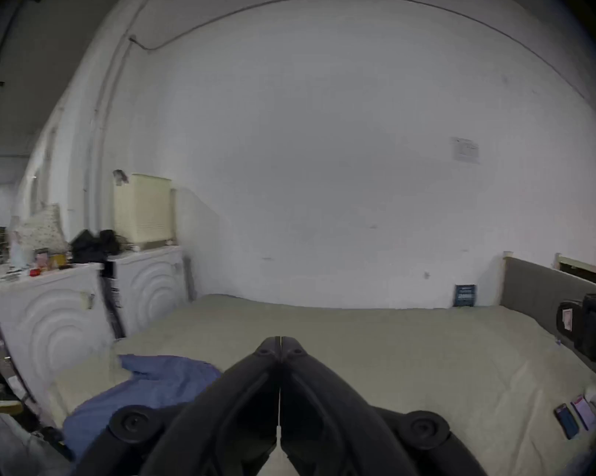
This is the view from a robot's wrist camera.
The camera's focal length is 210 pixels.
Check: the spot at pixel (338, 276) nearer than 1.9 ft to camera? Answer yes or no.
No.
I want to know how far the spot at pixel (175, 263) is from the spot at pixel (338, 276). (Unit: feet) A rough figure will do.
3 ft.
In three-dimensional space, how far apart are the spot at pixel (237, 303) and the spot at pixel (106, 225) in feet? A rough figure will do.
5 ft.
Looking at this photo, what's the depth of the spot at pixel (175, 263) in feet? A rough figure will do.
4 ft.
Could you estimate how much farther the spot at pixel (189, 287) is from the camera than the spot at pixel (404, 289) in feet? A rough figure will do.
1 ft.
